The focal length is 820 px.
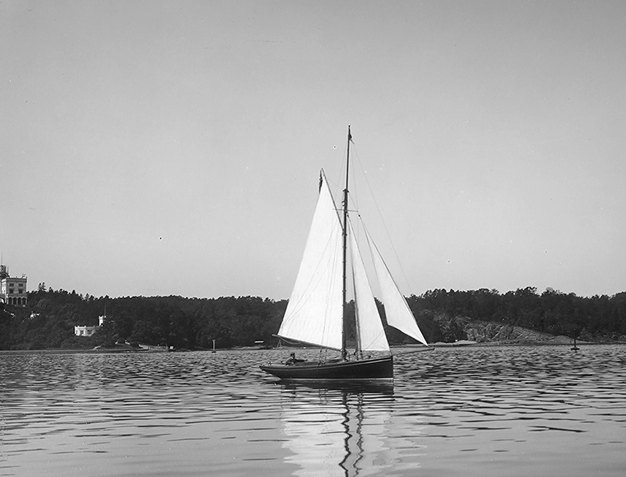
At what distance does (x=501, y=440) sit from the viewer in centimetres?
2486

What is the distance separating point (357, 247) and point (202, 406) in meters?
17.1

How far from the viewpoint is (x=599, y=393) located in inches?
1776

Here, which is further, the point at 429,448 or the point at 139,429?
the point at 139,429

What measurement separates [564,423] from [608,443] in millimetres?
5876

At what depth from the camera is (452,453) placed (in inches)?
868

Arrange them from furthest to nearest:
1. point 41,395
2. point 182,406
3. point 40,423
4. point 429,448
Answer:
point 41,395
point 182,406
point 40,423
point 429,448

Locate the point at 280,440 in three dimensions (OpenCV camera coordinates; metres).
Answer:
(-1.03, 6.31, 25.75)

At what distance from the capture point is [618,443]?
24122 mm

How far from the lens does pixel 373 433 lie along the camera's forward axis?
2728cm

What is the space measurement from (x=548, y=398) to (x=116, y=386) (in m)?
31.8

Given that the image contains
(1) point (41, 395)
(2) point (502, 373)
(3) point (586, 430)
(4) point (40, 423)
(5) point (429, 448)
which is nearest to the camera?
(5) point (429, 448)

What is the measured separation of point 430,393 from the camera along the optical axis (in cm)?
4715

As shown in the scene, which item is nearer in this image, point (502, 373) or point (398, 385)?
point (398, 385)

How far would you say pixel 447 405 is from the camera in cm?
3817

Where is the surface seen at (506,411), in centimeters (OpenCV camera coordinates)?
(818, 731, 3455)

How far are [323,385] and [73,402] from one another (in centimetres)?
1624

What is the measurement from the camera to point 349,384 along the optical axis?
5296 cm

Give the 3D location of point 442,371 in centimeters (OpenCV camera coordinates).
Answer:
(1252, 1282, 7910)

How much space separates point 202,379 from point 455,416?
130 ft

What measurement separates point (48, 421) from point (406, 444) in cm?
1599

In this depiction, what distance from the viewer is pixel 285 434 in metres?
27.4

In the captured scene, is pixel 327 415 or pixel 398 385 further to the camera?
pixel 398 385
